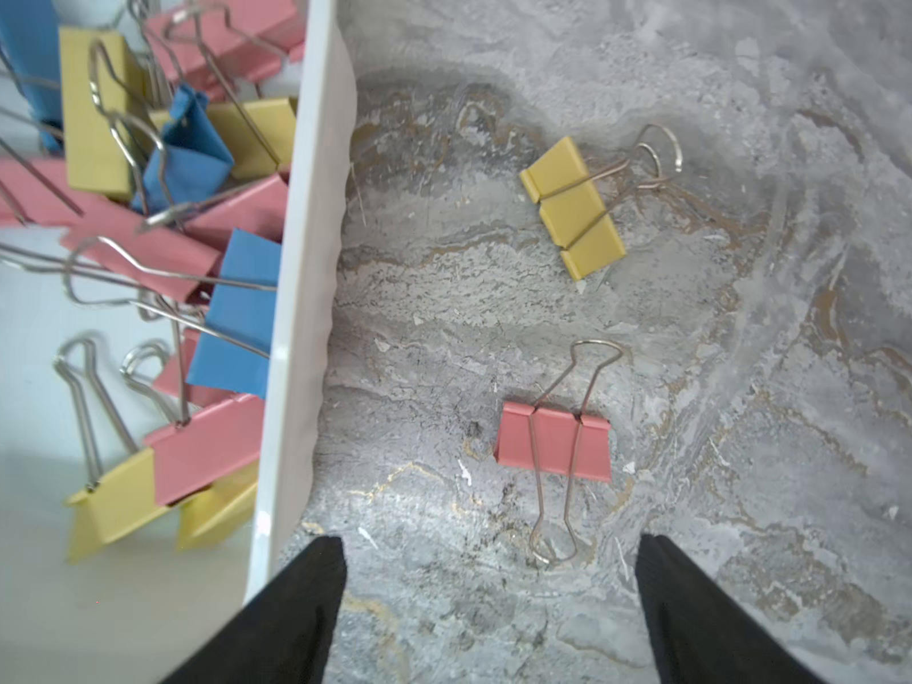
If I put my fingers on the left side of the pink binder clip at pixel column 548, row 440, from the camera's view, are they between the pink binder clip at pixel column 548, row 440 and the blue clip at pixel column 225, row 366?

yes

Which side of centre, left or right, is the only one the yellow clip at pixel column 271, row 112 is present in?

left

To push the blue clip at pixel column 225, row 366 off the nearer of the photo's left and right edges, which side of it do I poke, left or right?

right

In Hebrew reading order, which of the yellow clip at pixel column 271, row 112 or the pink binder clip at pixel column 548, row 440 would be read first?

the pink binder clip

